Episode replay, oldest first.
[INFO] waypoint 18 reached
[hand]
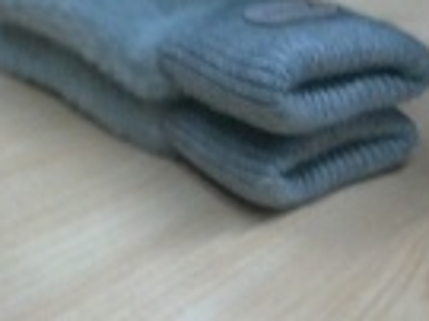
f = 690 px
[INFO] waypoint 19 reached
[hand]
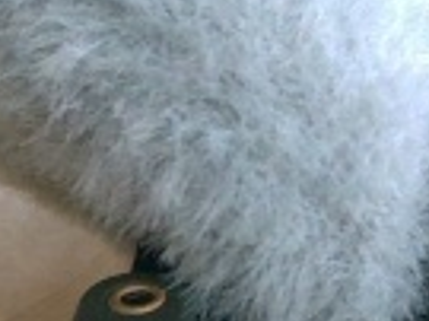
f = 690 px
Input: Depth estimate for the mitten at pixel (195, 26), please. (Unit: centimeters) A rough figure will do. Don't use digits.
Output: eight centimetres
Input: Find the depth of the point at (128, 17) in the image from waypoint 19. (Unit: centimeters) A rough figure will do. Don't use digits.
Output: eight centimetres
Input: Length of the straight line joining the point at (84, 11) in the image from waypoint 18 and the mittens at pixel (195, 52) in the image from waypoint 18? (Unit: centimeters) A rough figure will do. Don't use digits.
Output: six centimetres
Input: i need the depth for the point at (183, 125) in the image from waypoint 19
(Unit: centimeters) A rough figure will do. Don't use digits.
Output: eight centimetres
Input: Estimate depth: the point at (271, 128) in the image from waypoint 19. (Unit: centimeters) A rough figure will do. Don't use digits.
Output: eight centimetres
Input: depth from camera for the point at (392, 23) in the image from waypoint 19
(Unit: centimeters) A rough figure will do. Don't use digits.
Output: eight centimetres
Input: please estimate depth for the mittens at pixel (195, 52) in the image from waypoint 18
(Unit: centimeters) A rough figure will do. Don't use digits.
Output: twenty-four centimetres
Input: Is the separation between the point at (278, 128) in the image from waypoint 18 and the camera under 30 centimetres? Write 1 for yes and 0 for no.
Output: 1
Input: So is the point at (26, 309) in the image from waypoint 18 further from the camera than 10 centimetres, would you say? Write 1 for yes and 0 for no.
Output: 1
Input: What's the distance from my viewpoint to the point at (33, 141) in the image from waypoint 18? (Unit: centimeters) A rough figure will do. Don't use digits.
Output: twenty-nine centimetres
